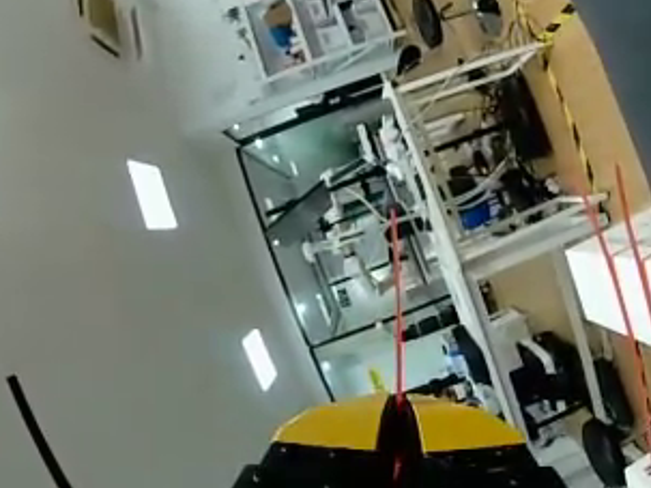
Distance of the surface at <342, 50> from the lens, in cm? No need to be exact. 415
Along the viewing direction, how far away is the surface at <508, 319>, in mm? 3751
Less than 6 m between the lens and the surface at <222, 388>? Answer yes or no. yes
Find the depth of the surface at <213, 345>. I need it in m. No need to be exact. 3.88
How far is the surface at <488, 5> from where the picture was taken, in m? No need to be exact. 2.04
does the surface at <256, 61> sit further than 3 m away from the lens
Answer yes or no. yes
